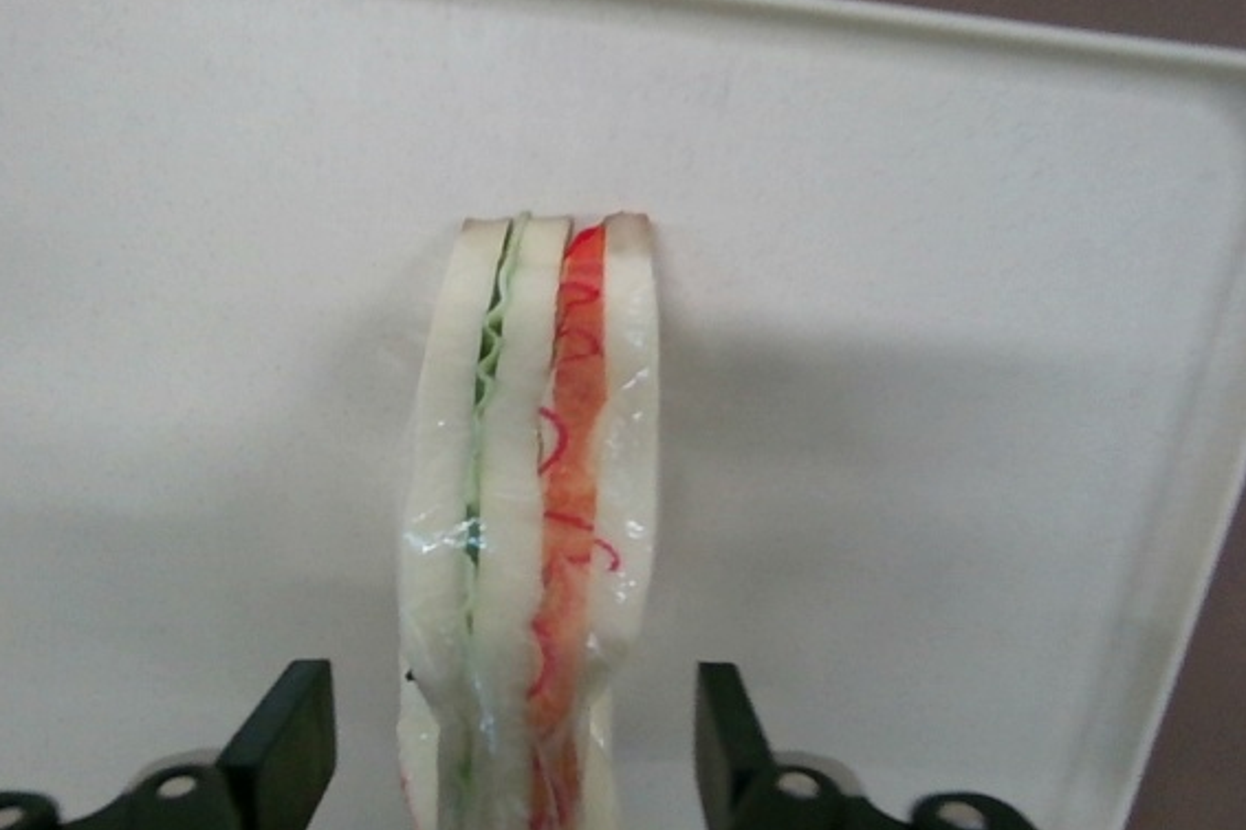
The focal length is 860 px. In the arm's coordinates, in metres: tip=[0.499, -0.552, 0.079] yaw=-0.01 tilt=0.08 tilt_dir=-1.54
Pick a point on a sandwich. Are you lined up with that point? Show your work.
Sandwich: at (531, 520)
Spot straight below the gripper: (519, 692)
Error right in the image ≈ 0.003 m
Error up in the image ≈ 0.035 m
Image right, in the arm's axes = (cos(yaw), sin(yaw)) = (cos(-0.01), sin(-0.01)) = (1.000, -0.010)
Image up, in the arm's axes = (-sin(yaw), cos(yaw)) = (0.010, 1.000)
Move = error right × image right + error up × image up = 0.003 × (1.000, -0.010) + 0.035 × (0.010, 1.000) = (0.003, 0.035) m
Target = tip + move = (0.499, -0.552) + (0.003, 0.035) = (0.502, -0.517) m
Distance to move = √(0.003² + 0.035²) = 0.035 m
Lined up (within 0.02 m)? 0.035 ≥ 0.02, so no
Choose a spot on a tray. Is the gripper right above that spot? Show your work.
Tray: at (137, 210)
Spot straight below the gripper: (519, 692)
Error right in the image ≈ -0.097 m
Error up in the image ≈ 0.090 m
Image right, in the arm's axes = (cos(yaw), sin(yaw)) = (cos(-0.01), sin(-0.01)) = (1.000, -0.010)
Image up, in the arm's axes = (-sin(yaw), cos(yaw)) = (0.010, 1.000)
Move = error right × image right + error up × image up = -0.097 × (1.000, -0.010) + 0.090 × (0.010, 1.000) = (-0.096, 0.091) m
Target = tip + move = (0.499, -0.552) + (-0.096, 0.091) = (0.403, -0.461) m
Distance to move = √((-0.096)² + 0.091²) = 0.132 m
Lined up (within 0.02 m)? 0.132 ≥ 0.02, so no
